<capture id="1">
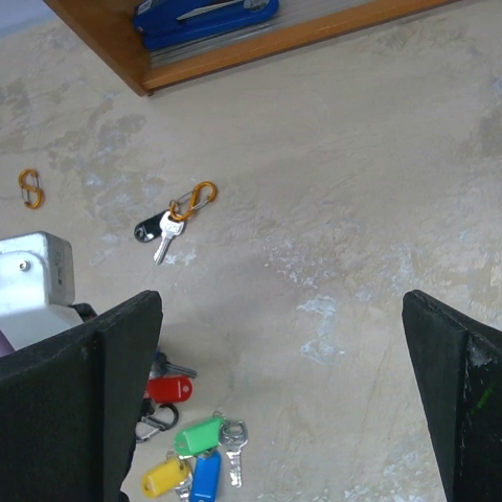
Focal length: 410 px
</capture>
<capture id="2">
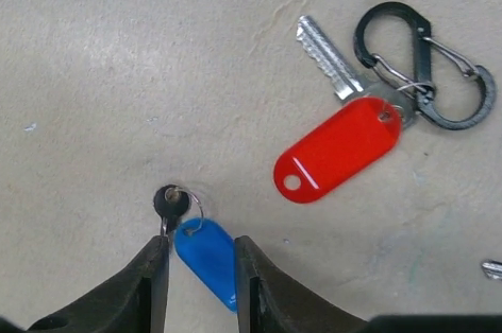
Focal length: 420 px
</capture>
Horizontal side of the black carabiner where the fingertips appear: left
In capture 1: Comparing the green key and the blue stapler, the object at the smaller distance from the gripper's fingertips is the green key.
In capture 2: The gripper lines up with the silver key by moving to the right.
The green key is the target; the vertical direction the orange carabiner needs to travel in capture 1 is down.
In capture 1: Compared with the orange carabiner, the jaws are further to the right in the image.
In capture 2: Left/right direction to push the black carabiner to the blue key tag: left.
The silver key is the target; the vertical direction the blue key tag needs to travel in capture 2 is up.
